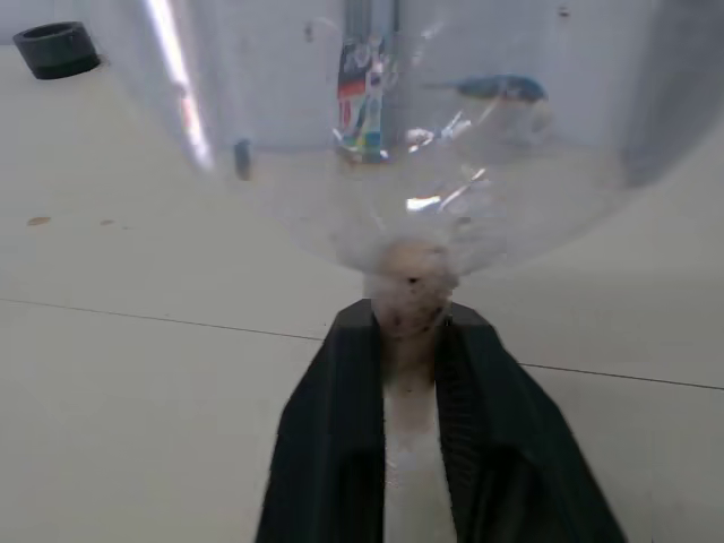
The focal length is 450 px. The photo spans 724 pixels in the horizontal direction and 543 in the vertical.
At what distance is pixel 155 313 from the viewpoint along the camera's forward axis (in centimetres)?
18.2

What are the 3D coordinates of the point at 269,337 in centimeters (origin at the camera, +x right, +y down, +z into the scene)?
(-3.1, 2.4, 16.6)

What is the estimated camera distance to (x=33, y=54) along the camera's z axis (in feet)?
1.36

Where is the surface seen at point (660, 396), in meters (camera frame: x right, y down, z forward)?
(0.089, 0.036, 0.127)

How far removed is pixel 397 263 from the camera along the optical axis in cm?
7.1

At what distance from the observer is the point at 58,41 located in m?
0.42

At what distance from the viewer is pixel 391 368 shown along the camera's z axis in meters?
0.09

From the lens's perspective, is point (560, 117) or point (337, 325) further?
point (560, 117)

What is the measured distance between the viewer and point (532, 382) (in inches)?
2.72

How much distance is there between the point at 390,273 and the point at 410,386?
28 millimetres

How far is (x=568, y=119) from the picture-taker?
0.485 ft

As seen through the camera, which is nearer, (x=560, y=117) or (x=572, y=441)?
(x=572, y=441)

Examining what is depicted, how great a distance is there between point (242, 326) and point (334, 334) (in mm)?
103

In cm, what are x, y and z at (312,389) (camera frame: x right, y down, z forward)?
(-0.6, 1.8, 6.8)

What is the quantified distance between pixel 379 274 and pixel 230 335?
11.1 centimetres

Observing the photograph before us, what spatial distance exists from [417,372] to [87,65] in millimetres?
506

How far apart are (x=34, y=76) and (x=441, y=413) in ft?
1.77

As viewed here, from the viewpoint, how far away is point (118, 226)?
22.9cm

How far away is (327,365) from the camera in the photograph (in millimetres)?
70
